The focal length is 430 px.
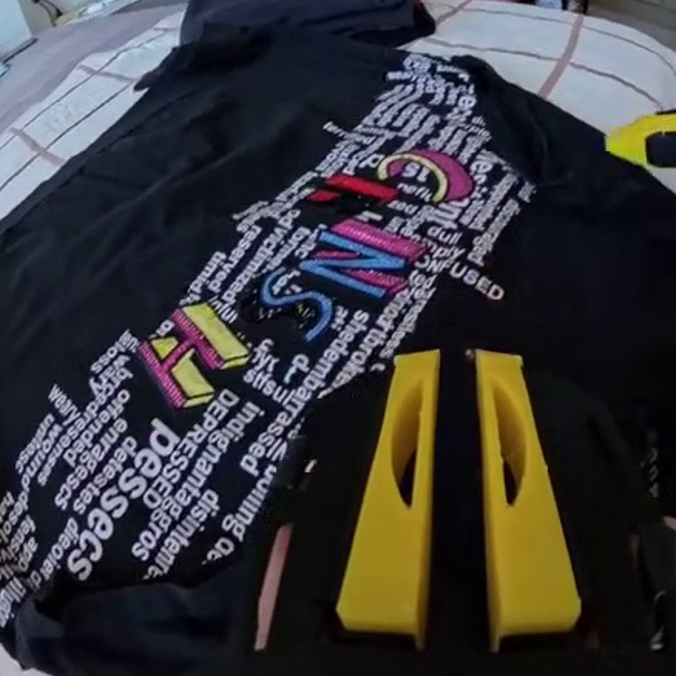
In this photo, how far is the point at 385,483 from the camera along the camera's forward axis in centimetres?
8.2

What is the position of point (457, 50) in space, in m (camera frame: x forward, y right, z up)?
(0.443, 0.124, 0.348)

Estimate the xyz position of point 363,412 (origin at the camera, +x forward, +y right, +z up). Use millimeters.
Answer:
(101, 6, -17)

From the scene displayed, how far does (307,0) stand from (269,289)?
18.93 inches

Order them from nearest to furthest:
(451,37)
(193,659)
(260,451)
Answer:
(193,659) → (260,451) → (451,37)

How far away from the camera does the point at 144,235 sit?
12.08 inches

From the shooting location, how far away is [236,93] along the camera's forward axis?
41.9 centimetres

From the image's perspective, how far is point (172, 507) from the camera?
7.72 inches

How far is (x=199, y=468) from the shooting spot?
205 mm

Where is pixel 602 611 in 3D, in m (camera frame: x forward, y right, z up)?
(0.050, 0.039, -0.043)

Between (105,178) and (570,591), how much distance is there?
17.69 inches

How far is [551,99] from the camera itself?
14.10 inches

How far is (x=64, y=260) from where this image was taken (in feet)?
1.032

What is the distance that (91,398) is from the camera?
239 mm

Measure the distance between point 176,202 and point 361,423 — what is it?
28.2cm

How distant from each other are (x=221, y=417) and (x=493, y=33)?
56.0 centimetres

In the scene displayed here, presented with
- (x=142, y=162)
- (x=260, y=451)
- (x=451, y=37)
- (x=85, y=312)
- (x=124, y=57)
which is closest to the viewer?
(x=260, y=451)

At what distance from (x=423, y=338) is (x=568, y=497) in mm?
159

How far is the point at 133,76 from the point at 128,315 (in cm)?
53.5

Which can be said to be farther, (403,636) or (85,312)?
(85,312)

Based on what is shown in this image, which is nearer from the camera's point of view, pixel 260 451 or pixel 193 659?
pixel 193 659

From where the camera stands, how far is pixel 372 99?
1.231 feet
